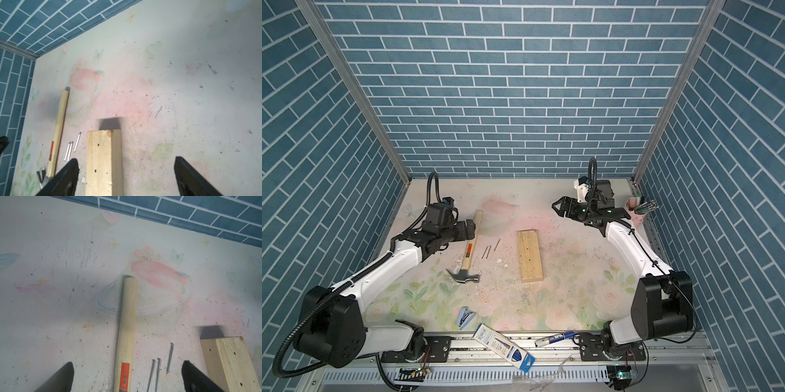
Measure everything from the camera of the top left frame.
Operator: Tell me how much farther the gripper must advance to line up with the wooden block @ (104, 158). I need it in centimeters. Roughly is fine.
Robot: 11 centimeters
Operator: Lateral shift needed to align the end effector with the wooden block @ (104, 158) in centimeters? Roughly is fine.
Robot: 5 centimeters to the left
